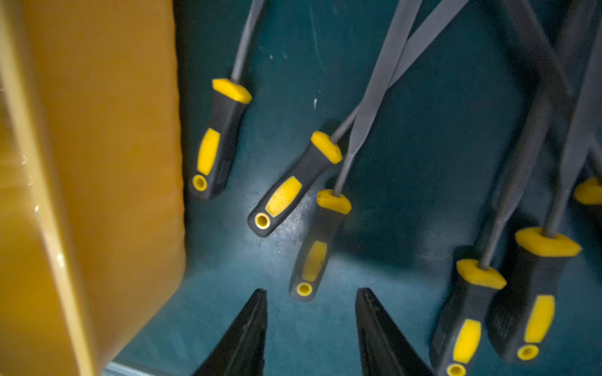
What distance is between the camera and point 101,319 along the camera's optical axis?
8.6cm

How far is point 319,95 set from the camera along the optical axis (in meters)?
0.103

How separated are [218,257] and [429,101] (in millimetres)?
145

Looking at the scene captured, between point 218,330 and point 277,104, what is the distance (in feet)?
0.508

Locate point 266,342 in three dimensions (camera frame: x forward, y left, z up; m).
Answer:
(0.148, 0.024, -0.102)

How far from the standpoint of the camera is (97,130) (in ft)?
0.244

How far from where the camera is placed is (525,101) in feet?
0.278

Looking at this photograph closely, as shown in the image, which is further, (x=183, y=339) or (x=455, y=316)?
(x=183, y=339)

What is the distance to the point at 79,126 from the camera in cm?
6.9

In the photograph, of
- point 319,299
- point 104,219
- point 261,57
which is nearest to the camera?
point 104,219

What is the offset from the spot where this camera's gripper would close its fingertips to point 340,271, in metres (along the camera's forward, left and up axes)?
(0.027, -0.022, 0.005)

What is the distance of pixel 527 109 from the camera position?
0.085m

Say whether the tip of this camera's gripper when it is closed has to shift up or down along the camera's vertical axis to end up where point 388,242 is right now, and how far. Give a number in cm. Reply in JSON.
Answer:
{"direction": "up", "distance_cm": 2.3}

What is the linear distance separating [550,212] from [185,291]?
0.678 ft

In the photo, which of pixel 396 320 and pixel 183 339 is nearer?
pixel 396 320

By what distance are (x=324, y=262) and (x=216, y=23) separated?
0.126 m

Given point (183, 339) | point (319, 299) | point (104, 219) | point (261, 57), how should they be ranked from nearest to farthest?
point (104, 219), point (261, 57), point (319, 299), point (183, 339)

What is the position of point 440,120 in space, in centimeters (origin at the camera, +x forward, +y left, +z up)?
(9.3, -6.2, 2.7)

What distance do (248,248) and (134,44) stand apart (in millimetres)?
107

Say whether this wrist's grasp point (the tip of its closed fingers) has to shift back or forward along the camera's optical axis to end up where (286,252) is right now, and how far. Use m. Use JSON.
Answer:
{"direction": "forward", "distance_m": 0.032}

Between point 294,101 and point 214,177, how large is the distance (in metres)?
0.056

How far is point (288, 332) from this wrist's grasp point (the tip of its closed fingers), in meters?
0.062

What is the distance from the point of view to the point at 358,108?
99mm

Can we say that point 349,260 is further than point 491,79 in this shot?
Yes

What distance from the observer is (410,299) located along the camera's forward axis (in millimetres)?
116

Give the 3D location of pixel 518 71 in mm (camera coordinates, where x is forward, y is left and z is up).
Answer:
(83, -86, 42)

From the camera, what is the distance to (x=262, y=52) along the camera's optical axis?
10.4 cm
